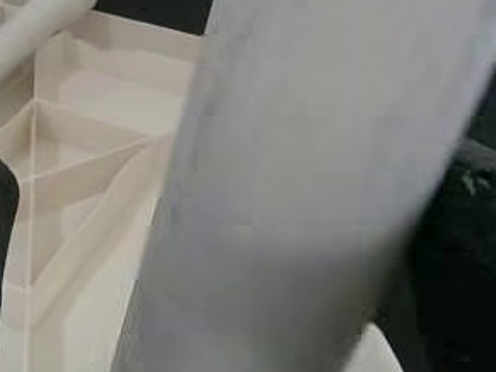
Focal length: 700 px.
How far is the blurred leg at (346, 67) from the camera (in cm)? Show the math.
Physical size ~ 3.0 cm
Edge pixels: (214, 4), (466, 125)
Size in pixels = sqrt((466 - 214)**2 + (125 - 4)**2) = 280 px
Distance = focal length * physical size / size in pixels = 700 * 3.0 / 280 = 7.5 cm
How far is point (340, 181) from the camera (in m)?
0.072
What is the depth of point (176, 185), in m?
0.082
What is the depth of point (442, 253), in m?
0.078
